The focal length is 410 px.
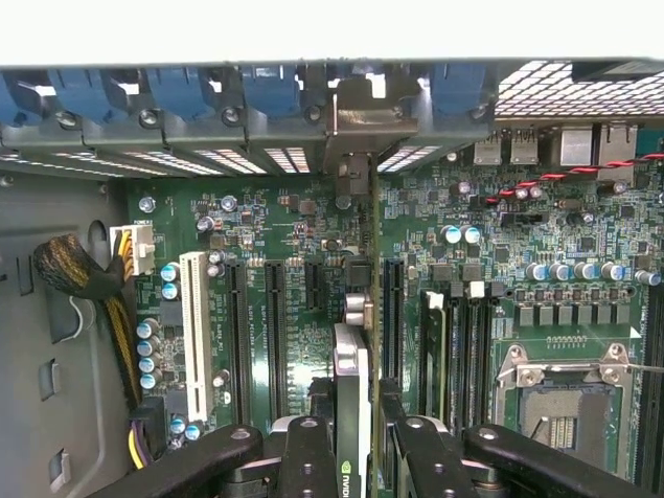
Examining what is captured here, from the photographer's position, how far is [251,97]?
93mm

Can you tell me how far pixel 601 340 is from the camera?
223mm

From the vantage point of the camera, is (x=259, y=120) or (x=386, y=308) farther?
(x=386, y=308)

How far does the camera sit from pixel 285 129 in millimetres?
105

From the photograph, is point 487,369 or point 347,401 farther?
point 487,369

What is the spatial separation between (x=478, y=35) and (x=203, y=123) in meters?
0.069

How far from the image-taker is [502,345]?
22.2cm

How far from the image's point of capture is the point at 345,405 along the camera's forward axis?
0.442 feet

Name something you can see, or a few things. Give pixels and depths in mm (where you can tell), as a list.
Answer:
- gpu (352, 364)
- green motherboard (301, 261): 216 mm
- bracket (358, 123): 102 mm

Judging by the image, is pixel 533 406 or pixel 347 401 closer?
pixel 347 401

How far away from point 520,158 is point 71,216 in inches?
8.15

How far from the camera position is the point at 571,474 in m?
0.083

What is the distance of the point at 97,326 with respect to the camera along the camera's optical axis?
194 mm

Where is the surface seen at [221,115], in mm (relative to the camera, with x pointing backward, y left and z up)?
(-103, 28, 33)

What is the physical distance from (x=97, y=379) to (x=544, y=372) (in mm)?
228

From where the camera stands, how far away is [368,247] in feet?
0.705

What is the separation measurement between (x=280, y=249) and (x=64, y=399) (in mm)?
115

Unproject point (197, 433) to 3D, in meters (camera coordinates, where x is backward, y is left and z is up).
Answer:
(-0.216, 0.072, -0.098)
